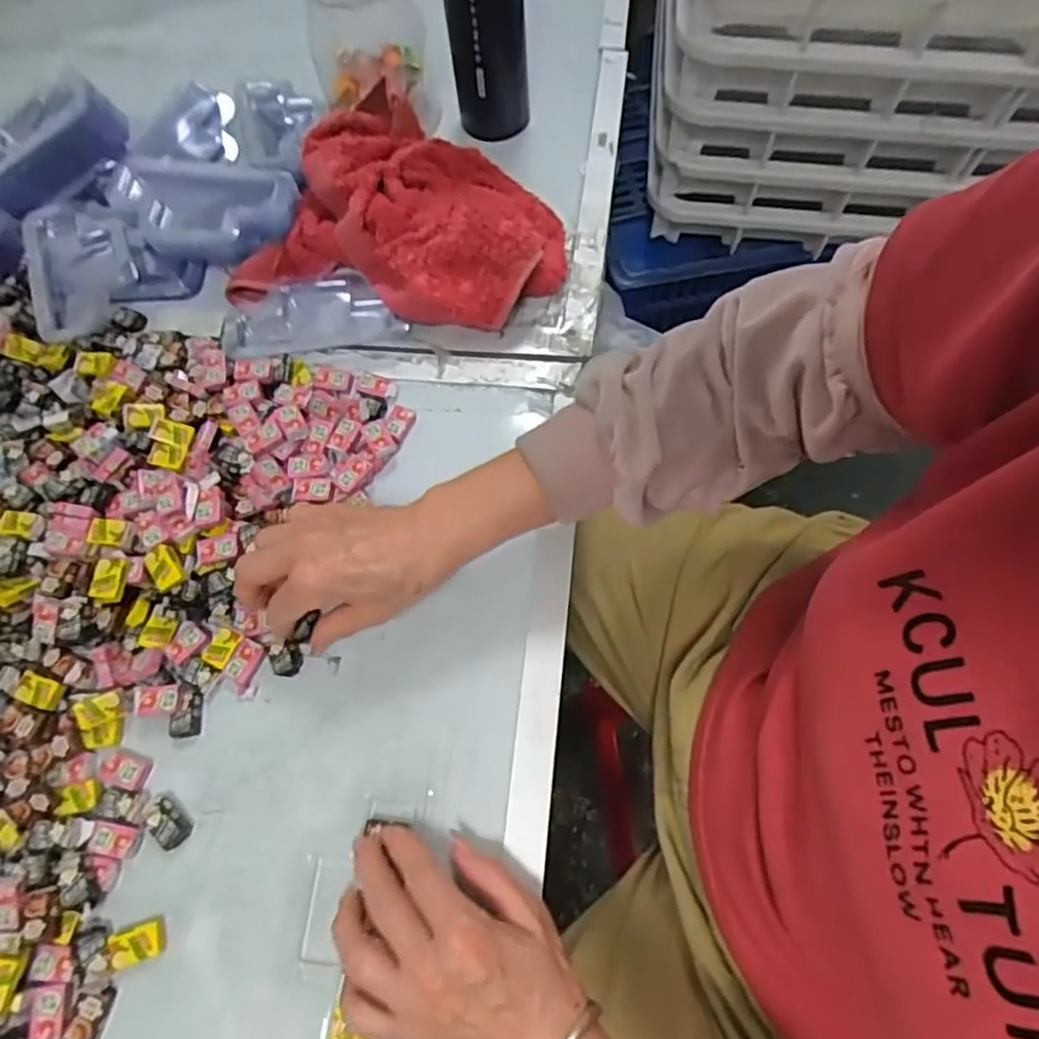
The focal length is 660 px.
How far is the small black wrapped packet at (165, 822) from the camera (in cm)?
38.8
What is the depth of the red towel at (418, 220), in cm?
53.0
